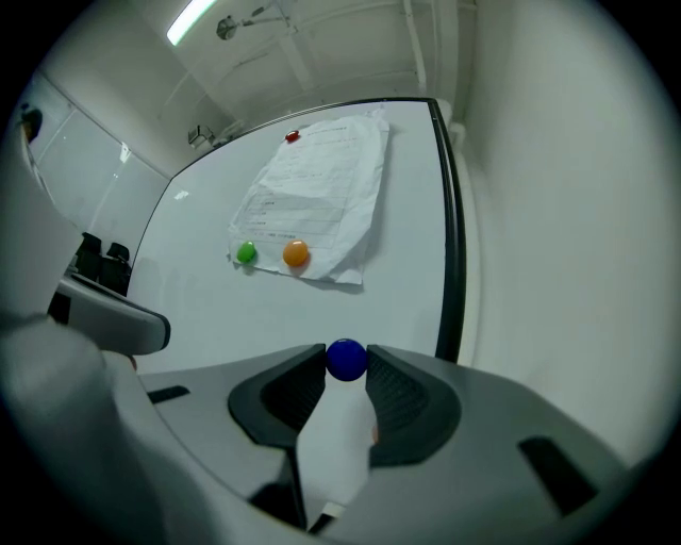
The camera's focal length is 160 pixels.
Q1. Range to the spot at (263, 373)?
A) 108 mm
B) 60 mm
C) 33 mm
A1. B)

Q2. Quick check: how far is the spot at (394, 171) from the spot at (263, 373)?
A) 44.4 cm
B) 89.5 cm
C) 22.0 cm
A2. C)

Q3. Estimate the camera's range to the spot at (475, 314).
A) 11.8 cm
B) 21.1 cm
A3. A)

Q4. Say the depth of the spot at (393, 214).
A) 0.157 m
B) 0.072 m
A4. A)

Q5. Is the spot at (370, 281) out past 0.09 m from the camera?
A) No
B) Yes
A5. B)

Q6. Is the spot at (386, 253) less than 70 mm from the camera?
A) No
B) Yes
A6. A)

